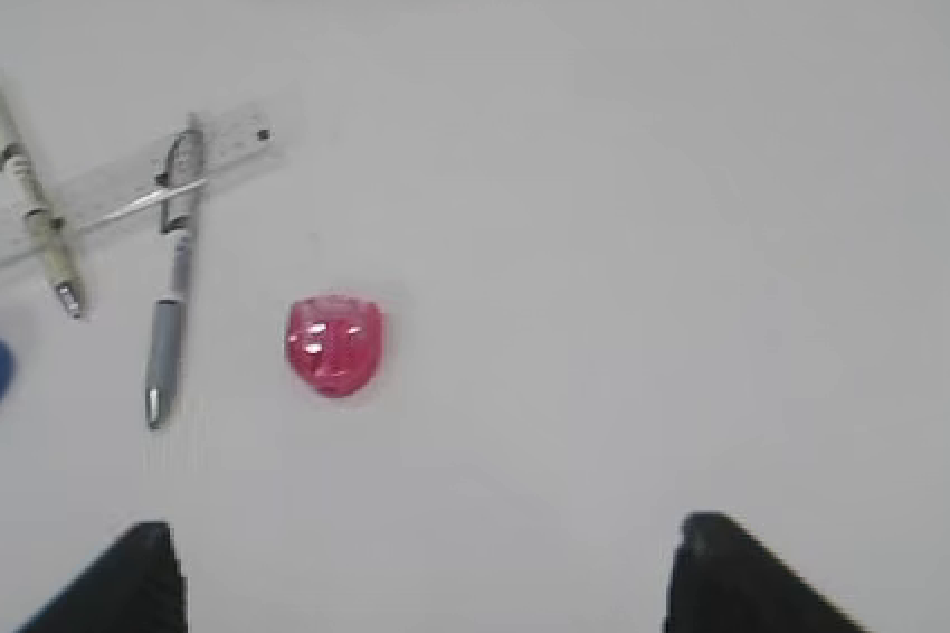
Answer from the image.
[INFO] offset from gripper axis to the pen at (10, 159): left: 18.1 cm, down: 7.0 cm
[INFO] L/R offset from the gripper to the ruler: left: 13.4 cm
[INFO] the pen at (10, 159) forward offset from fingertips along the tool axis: 39.8 cm
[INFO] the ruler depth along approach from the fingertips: 37.7 cm
